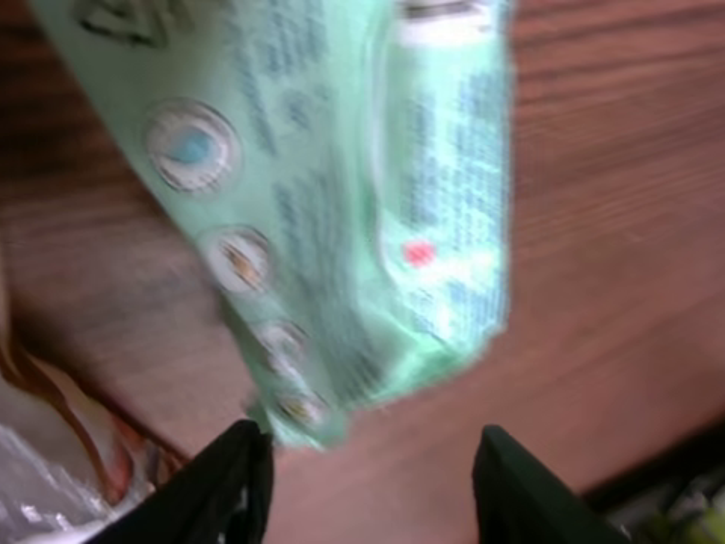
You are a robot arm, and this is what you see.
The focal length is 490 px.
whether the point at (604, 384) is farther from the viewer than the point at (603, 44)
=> Yes
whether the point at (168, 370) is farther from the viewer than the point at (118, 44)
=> Yes
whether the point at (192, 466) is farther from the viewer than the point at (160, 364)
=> No
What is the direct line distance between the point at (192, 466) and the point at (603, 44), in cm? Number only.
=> 13.1
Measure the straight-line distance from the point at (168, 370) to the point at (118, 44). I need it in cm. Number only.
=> 8.6
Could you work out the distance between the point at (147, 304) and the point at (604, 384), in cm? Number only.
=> 22.6
